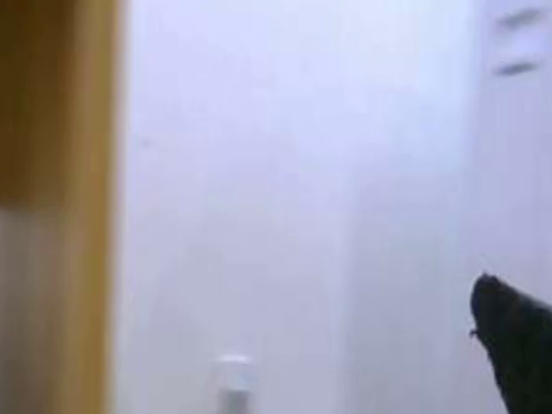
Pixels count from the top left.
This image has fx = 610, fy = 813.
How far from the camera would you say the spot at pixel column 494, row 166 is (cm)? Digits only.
109.5

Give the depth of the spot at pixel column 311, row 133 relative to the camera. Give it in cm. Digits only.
139.0

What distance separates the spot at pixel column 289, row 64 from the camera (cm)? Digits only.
135.5

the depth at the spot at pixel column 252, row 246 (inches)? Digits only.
50.9

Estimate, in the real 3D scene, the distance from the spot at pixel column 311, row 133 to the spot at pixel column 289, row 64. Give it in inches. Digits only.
4.9

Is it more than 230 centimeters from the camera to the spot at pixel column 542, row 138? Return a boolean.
false

